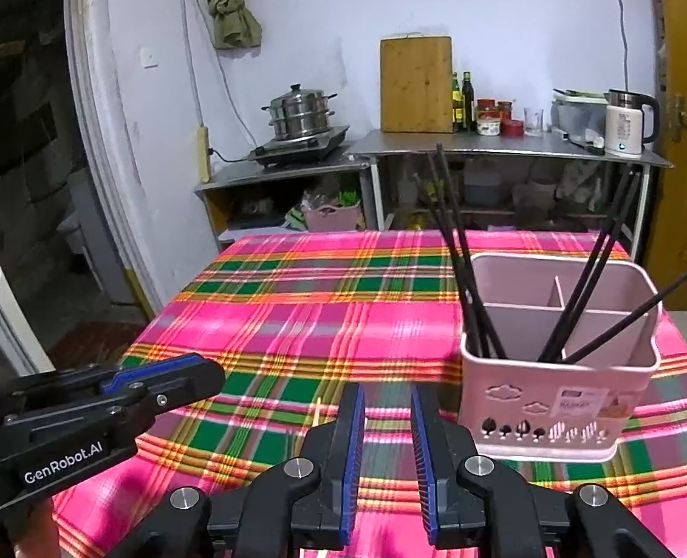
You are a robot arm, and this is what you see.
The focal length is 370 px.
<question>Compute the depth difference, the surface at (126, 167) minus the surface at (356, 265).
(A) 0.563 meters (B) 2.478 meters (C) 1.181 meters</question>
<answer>(A) 0.563 meters</answer>
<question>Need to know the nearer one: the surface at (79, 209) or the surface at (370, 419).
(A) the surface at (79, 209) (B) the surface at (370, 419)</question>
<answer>(B) the surface at (370, 419)</answer>
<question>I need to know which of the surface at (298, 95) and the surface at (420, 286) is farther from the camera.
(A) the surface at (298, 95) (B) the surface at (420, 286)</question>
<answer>(A) the surface at (298, 95)</answer>
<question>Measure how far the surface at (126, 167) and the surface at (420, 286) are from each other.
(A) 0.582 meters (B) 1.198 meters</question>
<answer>(B) 1.198 meters</answer>
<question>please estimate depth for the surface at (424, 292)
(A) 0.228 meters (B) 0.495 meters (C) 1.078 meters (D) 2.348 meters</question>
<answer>(B) 0.495 meters</answer>
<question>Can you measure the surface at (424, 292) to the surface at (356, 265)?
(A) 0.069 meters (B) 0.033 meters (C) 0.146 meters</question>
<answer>(C) 0.146 meters</answer>
